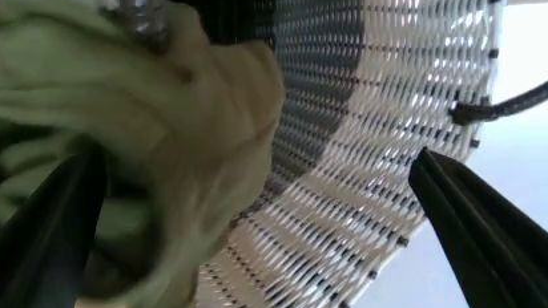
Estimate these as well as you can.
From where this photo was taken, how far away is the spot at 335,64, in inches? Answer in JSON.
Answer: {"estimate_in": 20.1}
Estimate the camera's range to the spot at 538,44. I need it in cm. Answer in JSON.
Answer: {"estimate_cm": 81.7}
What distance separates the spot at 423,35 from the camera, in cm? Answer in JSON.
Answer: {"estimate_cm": 41.8}
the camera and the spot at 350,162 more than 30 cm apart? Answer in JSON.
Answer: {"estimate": true}
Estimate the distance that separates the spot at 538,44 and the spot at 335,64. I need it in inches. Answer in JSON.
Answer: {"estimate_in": 19.9}
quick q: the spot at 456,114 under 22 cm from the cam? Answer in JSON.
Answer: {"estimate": false}
